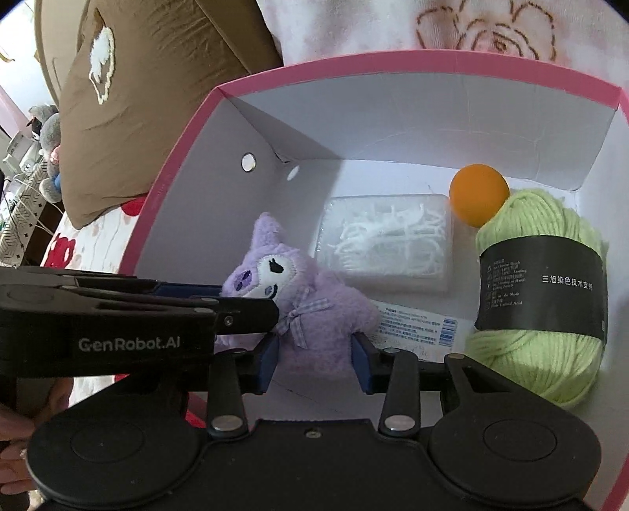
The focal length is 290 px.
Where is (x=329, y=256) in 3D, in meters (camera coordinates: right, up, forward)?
(0.011, 0.011, 0.197)

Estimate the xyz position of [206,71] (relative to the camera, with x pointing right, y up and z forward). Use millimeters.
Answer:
(-101, 190, 217)

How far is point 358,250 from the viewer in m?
0.187

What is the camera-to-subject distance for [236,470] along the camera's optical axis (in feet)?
0.145

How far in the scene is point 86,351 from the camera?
62 millimetres

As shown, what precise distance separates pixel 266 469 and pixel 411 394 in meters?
0.042

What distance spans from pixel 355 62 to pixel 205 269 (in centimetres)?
18.8

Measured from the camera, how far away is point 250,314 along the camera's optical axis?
0.135 metres

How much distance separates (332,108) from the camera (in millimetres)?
183

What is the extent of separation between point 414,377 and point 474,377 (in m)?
0.021

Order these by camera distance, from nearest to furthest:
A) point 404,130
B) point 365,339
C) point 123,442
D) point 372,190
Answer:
point 123,442 → point 365,339 → point 404,130 → point 372,190

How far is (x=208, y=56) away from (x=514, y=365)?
0.319 meters

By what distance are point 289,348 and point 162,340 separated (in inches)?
2.84

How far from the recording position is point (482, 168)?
0.468 feet

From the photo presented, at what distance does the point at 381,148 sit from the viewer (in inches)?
8.29

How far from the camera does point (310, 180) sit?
0.256m

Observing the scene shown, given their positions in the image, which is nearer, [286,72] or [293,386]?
[286,72]

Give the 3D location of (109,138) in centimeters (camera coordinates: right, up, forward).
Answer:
(-29.3, 19.1, 31.2)

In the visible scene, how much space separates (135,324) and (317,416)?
0.490 ft

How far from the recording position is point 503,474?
0.119 feet

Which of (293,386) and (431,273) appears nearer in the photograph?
(431,273)

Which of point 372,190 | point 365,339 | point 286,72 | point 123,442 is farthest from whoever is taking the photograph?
point 372,190

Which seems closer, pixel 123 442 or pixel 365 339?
pixel 123 442
